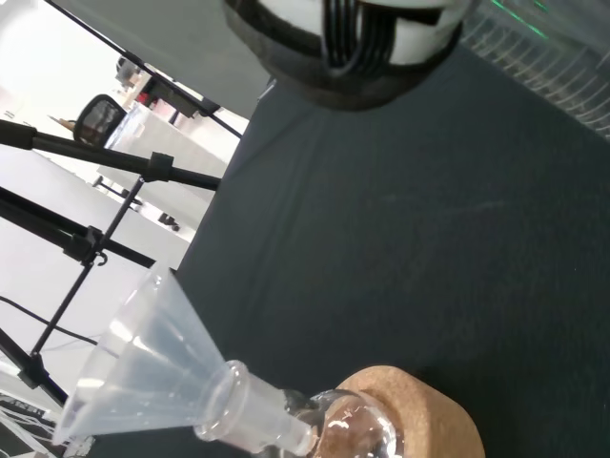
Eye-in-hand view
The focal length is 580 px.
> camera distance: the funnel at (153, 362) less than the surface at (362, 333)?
yes
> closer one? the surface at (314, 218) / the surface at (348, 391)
surface at (348, 391)
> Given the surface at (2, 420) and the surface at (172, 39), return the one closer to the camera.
surface at (172, 39)
